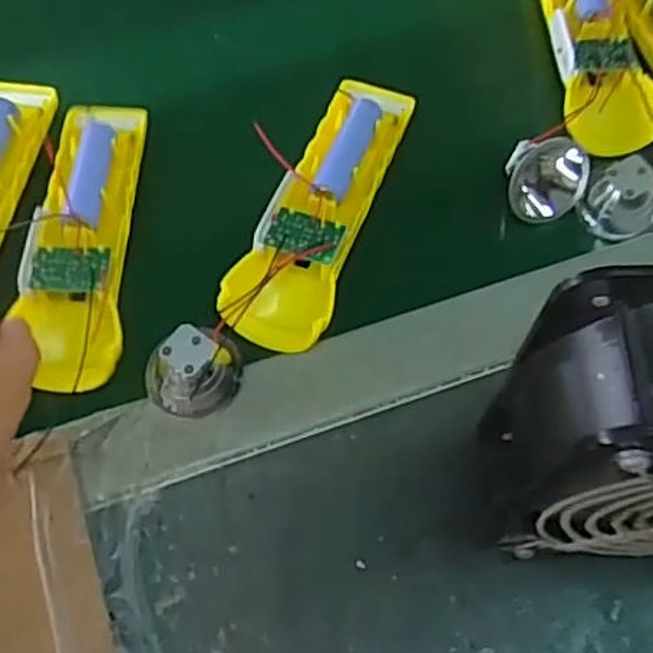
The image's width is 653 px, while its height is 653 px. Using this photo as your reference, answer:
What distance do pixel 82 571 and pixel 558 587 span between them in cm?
19.3

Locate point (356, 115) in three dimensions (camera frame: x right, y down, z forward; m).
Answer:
(0.015, -0.105, 0.400)

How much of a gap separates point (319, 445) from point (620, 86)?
0.233 m

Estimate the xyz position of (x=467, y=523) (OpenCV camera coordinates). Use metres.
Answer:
(0.058, 0.081, 0.331)

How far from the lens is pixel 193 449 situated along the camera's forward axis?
1.145ft

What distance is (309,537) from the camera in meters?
0.332

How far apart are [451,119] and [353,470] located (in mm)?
240

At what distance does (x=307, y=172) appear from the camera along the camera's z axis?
1.262ft

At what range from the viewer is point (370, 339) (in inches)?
14.56

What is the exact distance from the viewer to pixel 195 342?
1.120 ft

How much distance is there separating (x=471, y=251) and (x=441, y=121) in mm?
86

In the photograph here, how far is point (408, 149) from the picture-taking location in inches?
19.20

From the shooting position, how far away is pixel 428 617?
0.321m

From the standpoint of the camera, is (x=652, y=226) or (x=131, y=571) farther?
(x=652, y=226)

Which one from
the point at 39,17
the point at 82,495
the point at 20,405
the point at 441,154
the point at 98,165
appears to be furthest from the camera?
the point at 39,17

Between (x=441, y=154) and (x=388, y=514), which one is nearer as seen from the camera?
(x=388, y=514)

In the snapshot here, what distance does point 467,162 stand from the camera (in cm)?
47.0

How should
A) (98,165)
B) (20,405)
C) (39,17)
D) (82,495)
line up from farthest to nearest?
(39,17)
(98,165)
(82,495)
(20,405)

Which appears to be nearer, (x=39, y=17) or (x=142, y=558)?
(x=142, y=558)

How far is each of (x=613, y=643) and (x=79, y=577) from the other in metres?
0.214

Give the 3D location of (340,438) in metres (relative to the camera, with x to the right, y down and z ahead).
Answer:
(0.006, 0.049, 0.351)

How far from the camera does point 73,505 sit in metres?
0.329

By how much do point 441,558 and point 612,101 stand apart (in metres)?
0.240
